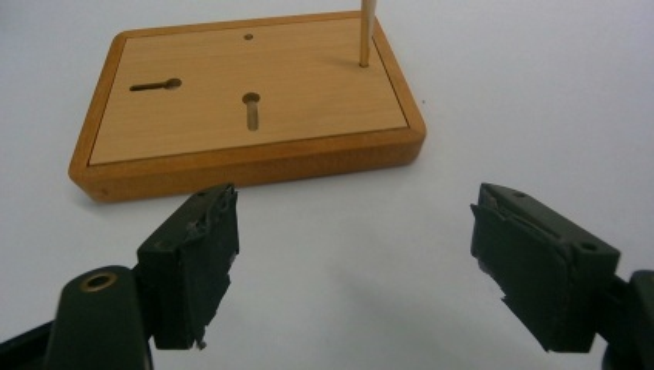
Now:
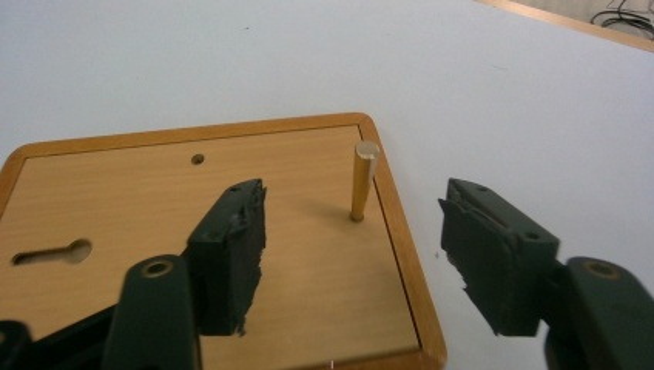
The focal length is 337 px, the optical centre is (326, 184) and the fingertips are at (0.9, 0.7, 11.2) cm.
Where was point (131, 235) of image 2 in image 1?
[207, 76]
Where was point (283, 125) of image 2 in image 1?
[309, 18]
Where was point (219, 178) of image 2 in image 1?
[264, 46]
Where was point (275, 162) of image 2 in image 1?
[304, 38]
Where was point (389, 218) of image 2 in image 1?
[387, 65]
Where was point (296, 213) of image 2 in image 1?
[319, 63]
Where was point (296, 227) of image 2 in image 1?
[318, 70]
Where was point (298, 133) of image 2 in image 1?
[320, 21]
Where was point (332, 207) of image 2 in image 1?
[346, 60]
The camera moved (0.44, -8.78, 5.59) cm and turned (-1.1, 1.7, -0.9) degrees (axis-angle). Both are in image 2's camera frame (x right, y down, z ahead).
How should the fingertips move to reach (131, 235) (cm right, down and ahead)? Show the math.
Same point in image 1: (207, 76)
Lens distortion: small
Corrected for the turn = (207, 76) rotated by (1.1, -1.7, 0.9) degrees = (197, 66)
Parallax in y = 66 - 235 = -169 px
Pixels from centre = 66 - 184 = -118 px
Depth = (focal length * move down - pixels from centre * move ahead) / parallax = (337 * (-8.78) - (-118) * 5.59) / (-169) = (-2958.86 - (-659.62)) / (-169) = -2299.24 / (-169) = 13.6 cm
Right of the camera = (x - centre x) * depth / focal length = (131 - 326) * 13.6 / 337 = -7.9 cm
Down from the camera = (y - centre y) * depth / focal length = (235 - 184) * 13.6 / 337 = 2.1 cm
Offset = (right, down, depth) - fingertips = (-7.9, 2.1, 13.6) - (0.9, 0.7, 11.2) = (-8.8, 1.4, 2.4) cm
Between the fingers? no
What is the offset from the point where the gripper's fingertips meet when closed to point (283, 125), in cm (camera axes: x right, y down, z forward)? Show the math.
Same point in image 1: (309, 18)
Lens distortion: small
Corrected for the turn = (309, 18) rotated by (1.1, -1.7, 0.9) degrees = (301, 9)
Parallax in y = 9 - 125 = -116 px
Pixels from centre = 9 - 184 = -175 px
Depth = (focal length * move down - pixels from centre * move ahead) / parallax = (337 * (-8.78) - (-175) * 5.59) / (-116) = (-2958.86 - (-978.25)) / (-116) = -1980.61 / (-116) = 17.1 cm
Right of the camera = (x - centre x) * depth / focal length = (283 - 326) * 17.1 / 337 = -2.2 cm
Down from the camera = (y - centre y) * depth / focal length = (125 - 184) * 17.1 / 337 = -3.0 cm
Offset = (right, down, depth) - fingertips = (-2.2, -3.0, 17.1) - (0.9, 0.7, 11.2) = (-3.1, -3.7, 5.9) cm
Between the fingers? no
